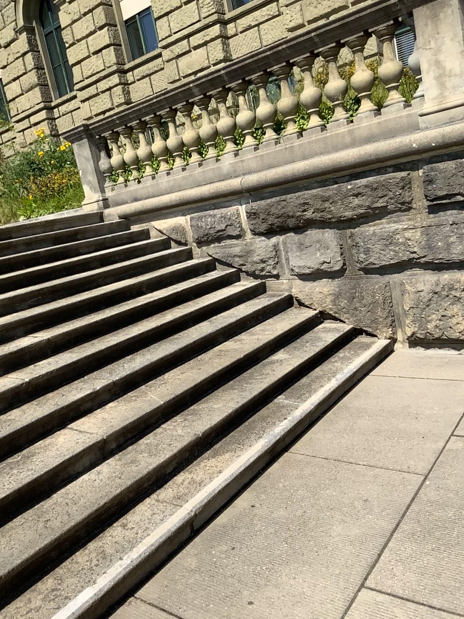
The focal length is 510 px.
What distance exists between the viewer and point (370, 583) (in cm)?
202

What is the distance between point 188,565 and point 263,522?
1.40 feet

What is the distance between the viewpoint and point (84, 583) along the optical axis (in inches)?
86.5

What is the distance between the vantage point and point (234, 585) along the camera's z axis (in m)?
2.16

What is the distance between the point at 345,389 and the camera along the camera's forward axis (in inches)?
156

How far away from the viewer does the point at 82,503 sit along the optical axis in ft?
8.26

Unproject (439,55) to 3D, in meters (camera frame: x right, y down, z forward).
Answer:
(1.58, -1.87, 3.89)

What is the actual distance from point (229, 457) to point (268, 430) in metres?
0.39

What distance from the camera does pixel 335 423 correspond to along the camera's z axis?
135 inches

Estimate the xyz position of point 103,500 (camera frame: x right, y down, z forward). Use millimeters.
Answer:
(-629, 979, 2549)

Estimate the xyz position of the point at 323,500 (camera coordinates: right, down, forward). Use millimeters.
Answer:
(473, 1006, 2617)

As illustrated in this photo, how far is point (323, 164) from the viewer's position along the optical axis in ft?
15.2

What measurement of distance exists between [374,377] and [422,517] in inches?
71.6

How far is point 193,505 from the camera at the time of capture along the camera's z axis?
258 centimetres

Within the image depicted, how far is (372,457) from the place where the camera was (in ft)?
9.64

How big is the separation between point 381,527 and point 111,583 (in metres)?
1.21
